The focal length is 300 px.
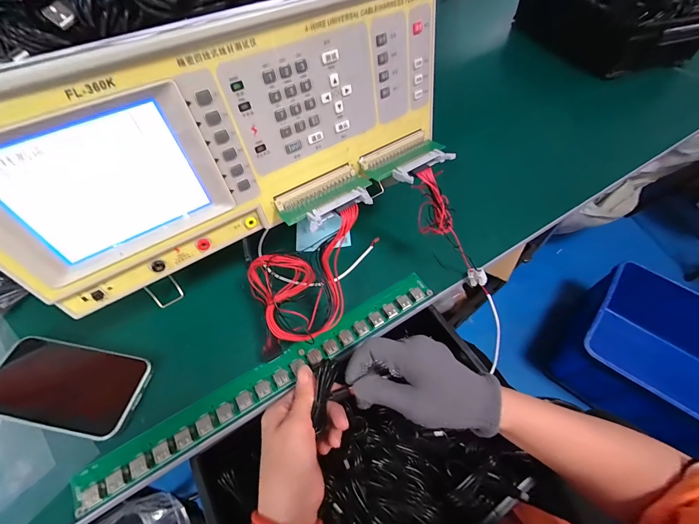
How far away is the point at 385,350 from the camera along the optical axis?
0.279 m

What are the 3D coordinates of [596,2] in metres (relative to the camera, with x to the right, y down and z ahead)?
(0.539, -0.565, 0.657)

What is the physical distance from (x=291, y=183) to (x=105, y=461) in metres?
0.312

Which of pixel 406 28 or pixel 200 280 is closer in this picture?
pixel 406 28

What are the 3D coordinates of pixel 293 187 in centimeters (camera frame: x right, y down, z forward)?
(-5.7, -7.6, 30.9)

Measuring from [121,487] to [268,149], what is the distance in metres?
0.328

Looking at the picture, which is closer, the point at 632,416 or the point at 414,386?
the point at 414,386

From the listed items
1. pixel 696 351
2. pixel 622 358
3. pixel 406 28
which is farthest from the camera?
pixel 622 358

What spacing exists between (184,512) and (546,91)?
3.207 ft

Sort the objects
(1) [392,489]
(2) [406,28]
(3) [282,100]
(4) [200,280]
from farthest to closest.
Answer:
(4) [200,280] > (1) [392,489] > (2) [406,28] > (3) [282,100]

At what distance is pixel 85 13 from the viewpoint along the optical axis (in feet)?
0.646

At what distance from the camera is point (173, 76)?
210 mm

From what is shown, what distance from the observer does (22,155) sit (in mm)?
198

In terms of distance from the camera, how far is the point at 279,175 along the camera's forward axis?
0.294 m

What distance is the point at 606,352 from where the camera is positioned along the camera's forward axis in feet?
4.157

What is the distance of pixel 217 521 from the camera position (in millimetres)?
322

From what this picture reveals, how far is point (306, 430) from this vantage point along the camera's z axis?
0.263 meters

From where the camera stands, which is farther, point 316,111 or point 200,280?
point 200,280

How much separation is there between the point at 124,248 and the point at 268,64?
0.192 meters

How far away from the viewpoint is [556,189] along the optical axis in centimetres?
74.4

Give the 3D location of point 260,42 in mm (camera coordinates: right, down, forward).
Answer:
(-67, -166, 228)

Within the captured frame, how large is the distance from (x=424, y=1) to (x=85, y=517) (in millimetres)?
552

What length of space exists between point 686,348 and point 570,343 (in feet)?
1.619
